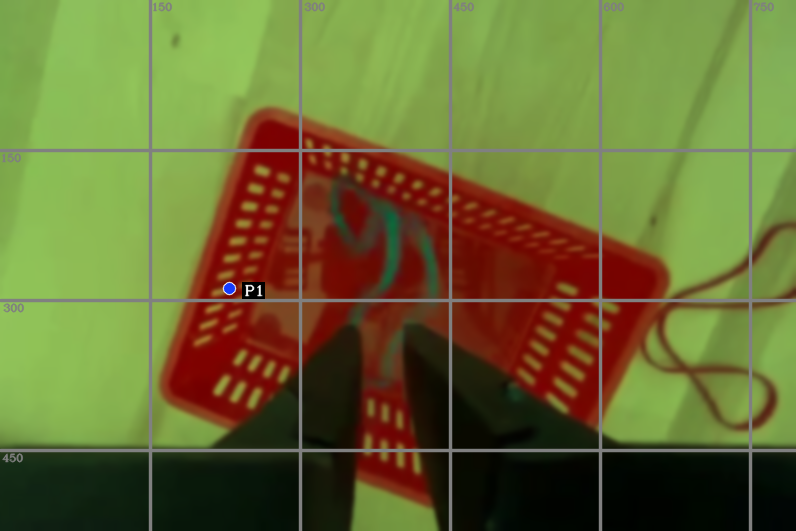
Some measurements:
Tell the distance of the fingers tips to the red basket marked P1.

10.0 cm, roughly.

